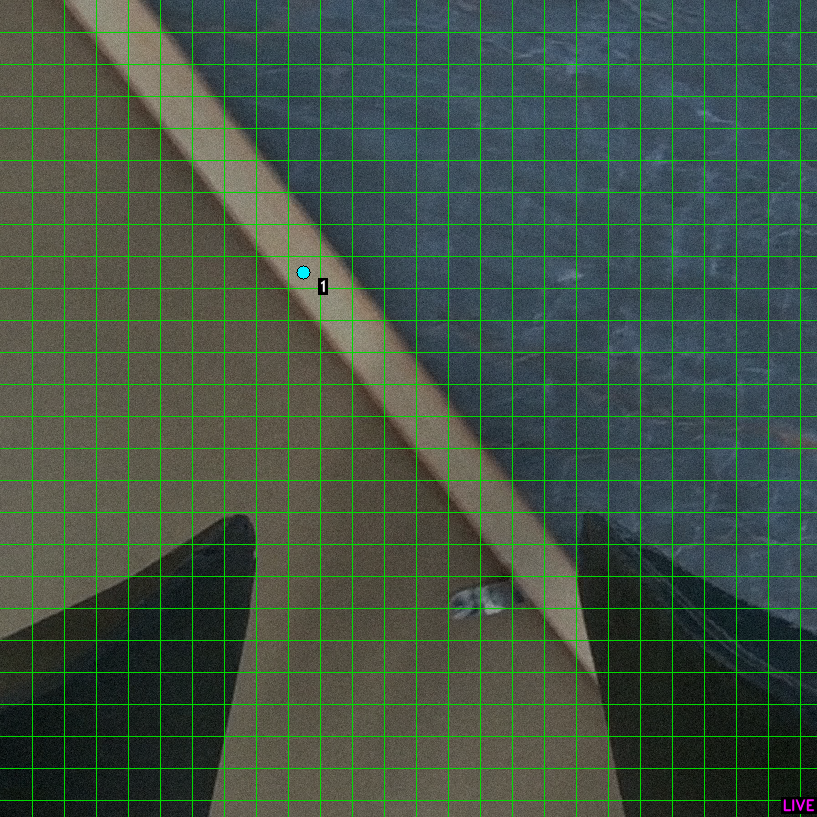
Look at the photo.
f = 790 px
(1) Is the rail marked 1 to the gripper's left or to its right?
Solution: left
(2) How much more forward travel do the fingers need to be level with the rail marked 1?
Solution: 2.9 inches
